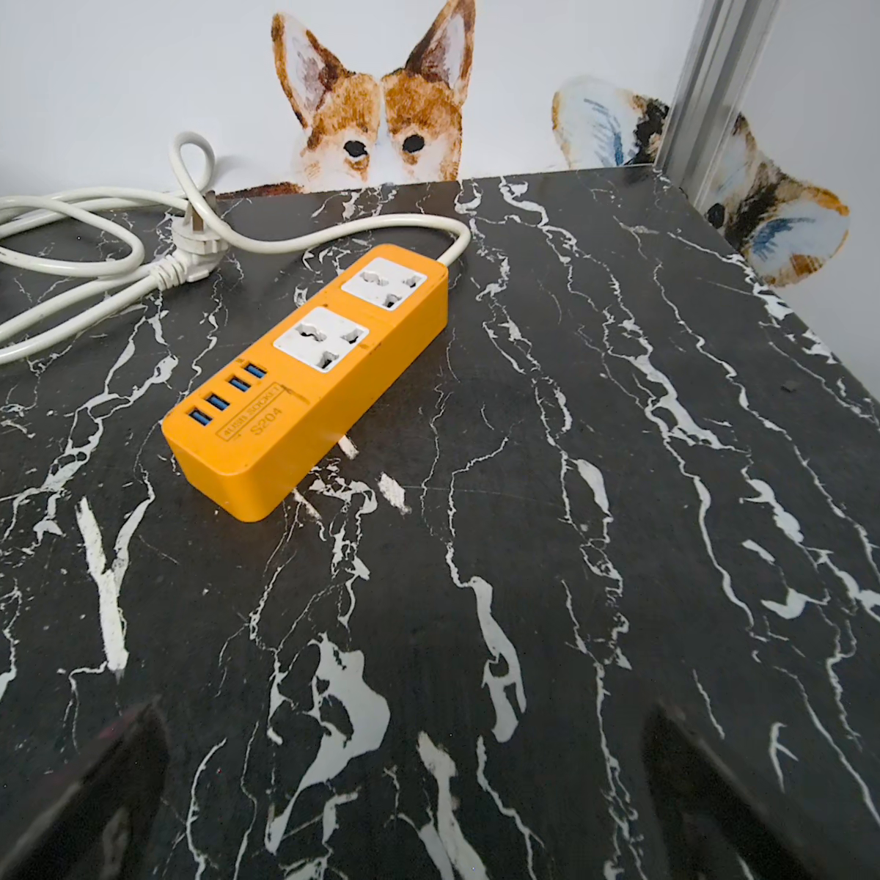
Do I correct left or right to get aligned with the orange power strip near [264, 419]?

The side of the gripper that the orange power strip is on is the left.

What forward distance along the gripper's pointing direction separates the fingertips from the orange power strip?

Looking down the gripper's axis, the fingertips are behind the orange power strip by 12.1 centimeters.

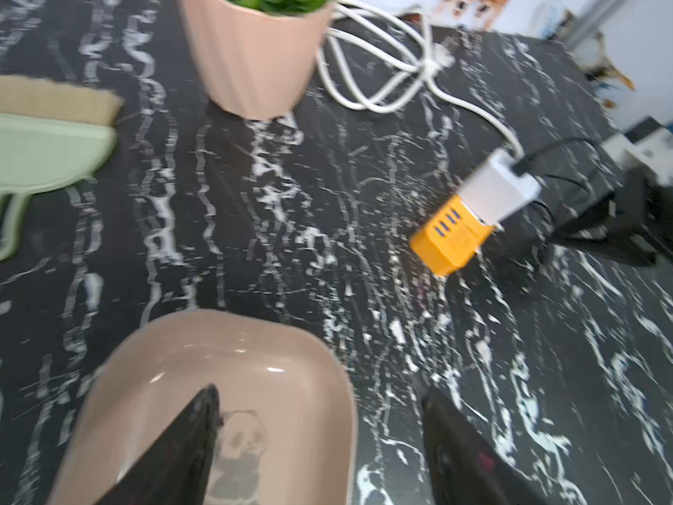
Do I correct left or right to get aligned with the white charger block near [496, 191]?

The side of the gripper that the white charger block near [496, 191] is on is the right.

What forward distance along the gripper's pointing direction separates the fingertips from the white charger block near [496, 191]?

Looking down the gripper's axis, the fingertips are behind the white charger block near [496, 191] by 21.5 centimeters.

